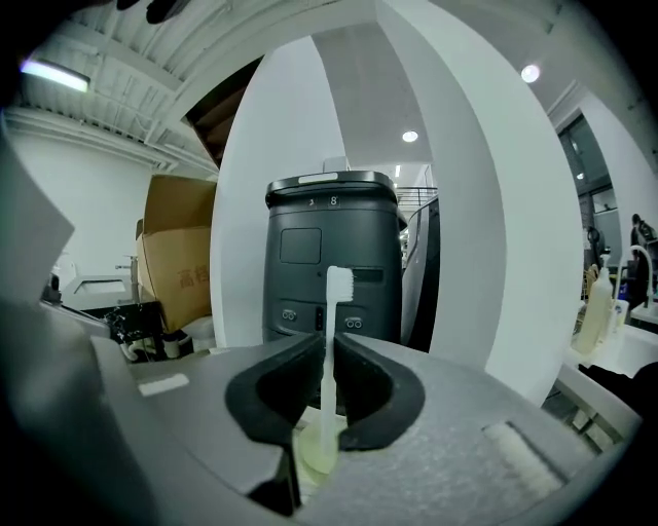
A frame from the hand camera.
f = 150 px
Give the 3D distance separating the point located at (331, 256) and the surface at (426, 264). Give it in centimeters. 45.1 cm.
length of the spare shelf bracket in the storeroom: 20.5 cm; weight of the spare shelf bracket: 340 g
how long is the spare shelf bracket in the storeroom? the spare shelf bracket is 20.5 cm long.
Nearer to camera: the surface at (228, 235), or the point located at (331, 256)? The point located at (331, 256).
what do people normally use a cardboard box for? it's normally used for packing, storing or shipping things.
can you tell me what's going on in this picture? a gripper is holding a white toothbrush upright in front of a big dark grey container-like object, with an open cardboard box on the left and some bottles by a sink on the right.
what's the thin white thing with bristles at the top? it's a toothbrush.
